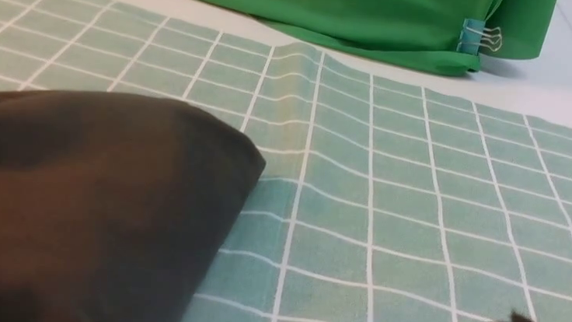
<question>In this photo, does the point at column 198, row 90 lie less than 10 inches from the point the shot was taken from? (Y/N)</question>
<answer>N.</answer>
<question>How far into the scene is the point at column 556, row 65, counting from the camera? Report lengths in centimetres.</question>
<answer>~78.4 centimetres.</answer>
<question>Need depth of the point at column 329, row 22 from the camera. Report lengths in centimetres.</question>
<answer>~67.4 centimetres.</answer>
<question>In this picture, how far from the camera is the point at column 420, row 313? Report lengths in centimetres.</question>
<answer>~37.0 centimetres.</answer>
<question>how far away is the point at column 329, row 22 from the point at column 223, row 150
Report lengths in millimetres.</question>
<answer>~313 millimetres.</answer>
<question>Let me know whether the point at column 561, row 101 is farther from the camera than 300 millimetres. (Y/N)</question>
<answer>Y.</answer>
